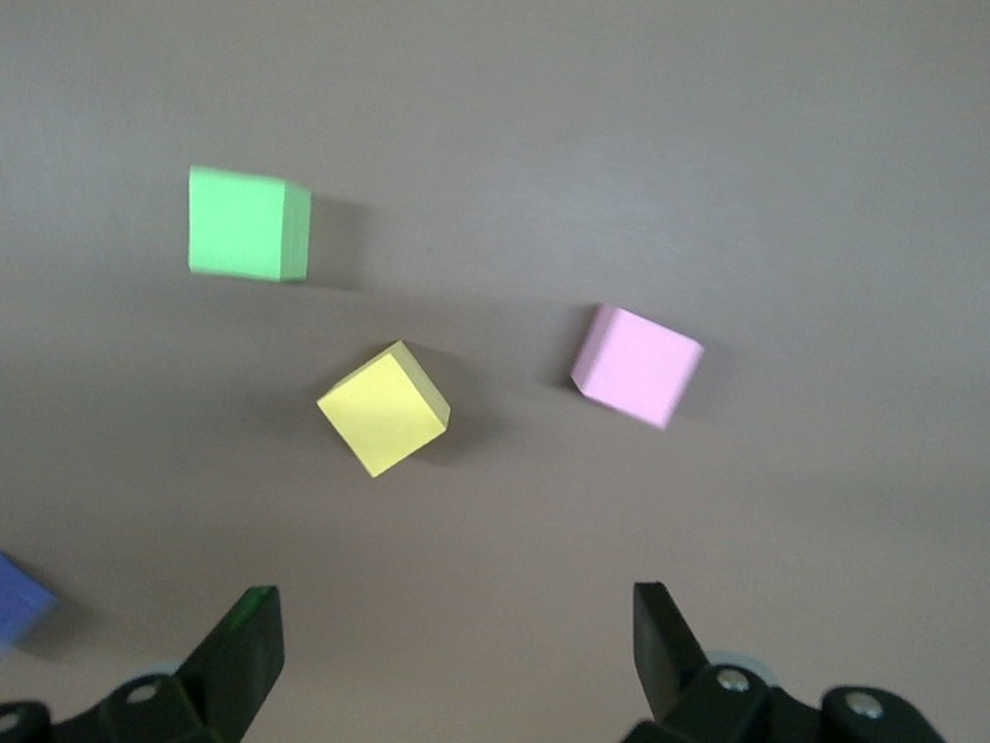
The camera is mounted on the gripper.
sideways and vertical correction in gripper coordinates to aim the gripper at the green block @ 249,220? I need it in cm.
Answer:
14.1 centimetres left, 13.0 centimetres up
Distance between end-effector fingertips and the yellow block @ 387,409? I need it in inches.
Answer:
Approx. 9.5 inches
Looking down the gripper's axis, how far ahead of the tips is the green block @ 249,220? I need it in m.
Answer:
Approx. 0.223 metres
